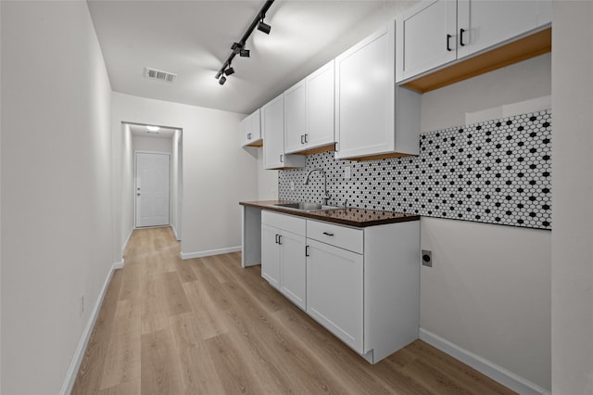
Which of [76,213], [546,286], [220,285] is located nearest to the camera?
[546,286]

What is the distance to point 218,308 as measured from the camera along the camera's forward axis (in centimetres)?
243

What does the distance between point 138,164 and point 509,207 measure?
7.59m

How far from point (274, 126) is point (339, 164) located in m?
1.06

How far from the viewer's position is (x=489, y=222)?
155 cm

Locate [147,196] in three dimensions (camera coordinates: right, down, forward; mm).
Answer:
(-4034, -38, 6926)

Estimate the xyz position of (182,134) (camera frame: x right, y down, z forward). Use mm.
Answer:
(-1830, -1000, 4082)

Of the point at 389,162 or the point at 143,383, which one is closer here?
the point at 143,383

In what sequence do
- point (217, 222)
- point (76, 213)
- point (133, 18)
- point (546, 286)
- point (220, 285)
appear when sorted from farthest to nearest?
point (217, 222), point (220, 285), point (133, 18), point (76, 213), point (546, 286)

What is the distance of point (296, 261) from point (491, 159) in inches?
64.5

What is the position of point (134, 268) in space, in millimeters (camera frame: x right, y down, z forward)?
(-2272, 996, 3588)

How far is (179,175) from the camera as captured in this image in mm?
5156

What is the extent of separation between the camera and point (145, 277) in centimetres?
325

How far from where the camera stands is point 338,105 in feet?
7.25

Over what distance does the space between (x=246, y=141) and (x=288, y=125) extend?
4.64 feet

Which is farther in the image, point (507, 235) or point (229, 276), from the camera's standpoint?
point (229, 276)

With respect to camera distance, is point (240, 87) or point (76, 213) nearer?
point (76, 213)

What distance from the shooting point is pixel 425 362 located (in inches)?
66.2

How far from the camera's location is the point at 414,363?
167 cm

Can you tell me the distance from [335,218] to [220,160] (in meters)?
3.10

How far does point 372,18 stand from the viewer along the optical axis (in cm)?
199

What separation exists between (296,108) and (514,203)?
207cm

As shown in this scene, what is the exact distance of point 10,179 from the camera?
85cm
